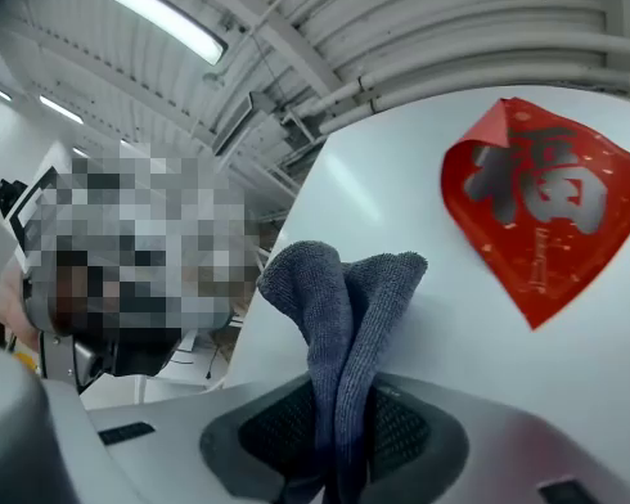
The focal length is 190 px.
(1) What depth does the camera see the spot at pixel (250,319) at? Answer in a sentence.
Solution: The spot at pixel (250,319) is at a depth of 222 millimeters.
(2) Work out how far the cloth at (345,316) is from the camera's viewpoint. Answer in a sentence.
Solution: The z-distance from the camera to the cloth at (345,316) is 85 millimeters.
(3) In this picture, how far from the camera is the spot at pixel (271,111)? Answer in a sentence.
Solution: The distance between the lens and the spot at pixel (271,111) is 1610 millimeters.
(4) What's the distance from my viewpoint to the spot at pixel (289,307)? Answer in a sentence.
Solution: The camera is separated from the spot at pixel (289,307) by 98 millimeters.
